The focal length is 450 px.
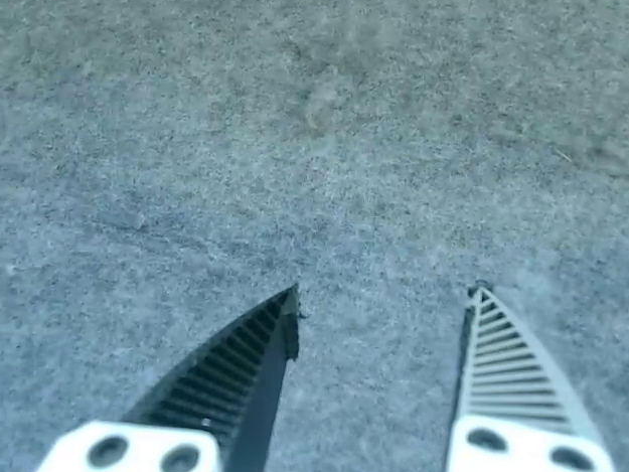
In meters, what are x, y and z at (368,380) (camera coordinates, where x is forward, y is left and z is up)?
(0.182, -0.022, -0.058)

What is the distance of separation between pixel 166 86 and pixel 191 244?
8.6 cm

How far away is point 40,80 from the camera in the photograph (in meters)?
0.232

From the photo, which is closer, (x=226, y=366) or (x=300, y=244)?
(x=226, y=366)

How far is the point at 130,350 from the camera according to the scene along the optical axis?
18.9 cm

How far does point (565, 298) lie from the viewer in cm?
19.1

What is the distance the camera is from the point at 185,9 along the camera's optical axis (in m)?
0.244

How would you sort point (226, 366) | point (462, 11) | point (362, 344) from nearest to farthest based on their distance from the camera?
point (226, 366), point (362, 344), point (462, 11)

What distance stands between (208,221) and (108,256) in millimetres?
46

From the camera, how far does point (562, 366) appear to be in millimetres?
182

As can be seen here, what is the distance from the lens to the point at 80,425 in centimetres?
18.0

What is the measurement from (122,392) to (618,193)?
23.1 cm

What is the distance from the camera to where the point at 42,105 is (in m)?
0.228

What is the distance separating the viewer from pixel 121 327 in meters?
0.192

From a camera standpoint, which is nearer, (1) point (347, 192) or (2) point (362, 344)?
(2) point (362, 344)

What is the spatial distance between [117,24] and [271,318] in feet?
0.685

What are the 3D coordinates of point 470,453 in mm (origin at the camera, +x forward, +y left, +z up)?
(71, -24, -34)

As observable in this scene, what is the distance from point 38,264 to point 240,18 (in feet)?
0.517

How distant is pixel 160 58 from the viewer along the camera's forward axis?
0.235m

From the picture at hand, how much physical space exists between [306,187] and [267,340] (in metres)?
0.114

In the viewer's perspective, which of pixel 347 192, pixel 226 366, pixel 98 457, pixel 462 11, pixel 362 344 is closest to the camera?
pixel 98 457

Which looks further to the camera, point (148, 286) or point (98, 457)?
point (148, 286)

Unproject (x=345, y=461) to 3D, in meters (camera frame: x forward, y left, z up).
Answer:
(0.174, -0.012, -0.086)
